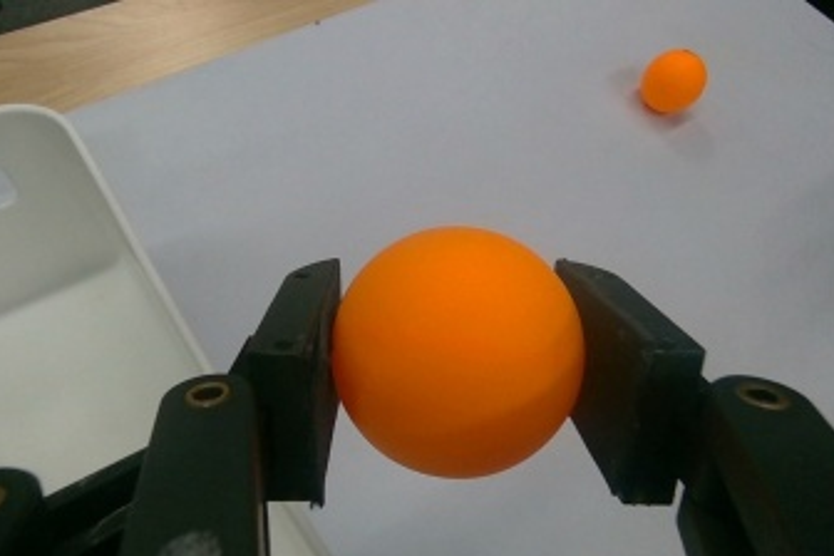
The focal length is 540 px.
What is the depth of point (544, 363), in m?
0.081
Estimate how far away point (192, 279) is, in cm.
27.7
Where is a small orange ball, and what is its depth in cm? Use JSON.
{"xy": [676, 73], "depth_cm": 35.0}
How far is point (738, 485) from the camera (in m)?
0.062
